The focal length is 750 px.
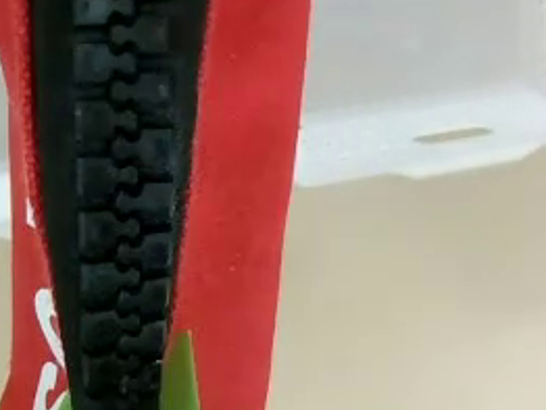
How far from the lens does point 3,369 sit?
0.472 metres

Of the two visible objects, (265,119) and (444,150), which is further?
(444,150)

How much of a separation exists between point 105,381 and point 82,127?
0.037 metres

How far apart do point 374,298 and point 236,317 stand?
1.259 ft

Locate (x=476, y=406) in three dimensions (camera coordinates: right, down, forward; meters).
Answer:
(0.172, 0.165, 0.597)

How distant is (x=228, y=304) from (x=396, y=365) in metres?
0.428

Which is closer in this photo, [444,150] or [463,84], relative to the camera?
[444,150]

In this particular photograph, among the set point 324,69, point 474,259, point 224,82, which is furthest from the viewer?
point 474,259

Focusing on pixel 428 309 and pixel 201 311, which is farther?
pixel 428 309

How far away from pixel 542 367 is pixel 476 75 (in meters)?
0.265

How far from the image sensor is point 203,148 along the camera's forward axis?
13.6 cm

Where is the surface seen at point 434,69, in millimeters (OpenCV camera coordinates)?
(107, -86, 479)

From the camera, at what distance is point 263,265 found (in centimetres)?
15.7

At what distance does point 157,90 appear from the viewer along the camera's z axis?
0.090 metres

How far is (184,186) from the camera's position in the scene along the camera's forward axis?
0.100m

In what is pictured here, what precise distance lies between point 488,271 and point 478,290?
16mm

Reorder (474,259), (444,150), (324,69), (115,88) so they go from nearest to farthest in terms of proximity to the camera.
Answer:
(115,88), (444,150), (324,69), (474,259)

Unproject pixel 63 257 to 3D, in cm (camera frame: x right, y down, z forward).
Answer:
(-2.7, 0.7, 9.6)

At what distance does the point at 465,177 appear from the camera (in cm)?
51.6

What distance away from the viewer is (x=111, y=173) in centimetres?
9.2

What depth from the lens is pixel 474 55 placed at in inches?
19.05

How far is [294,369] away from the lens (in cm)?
53.3

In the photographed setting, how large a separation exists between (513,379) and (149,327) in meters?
0.558
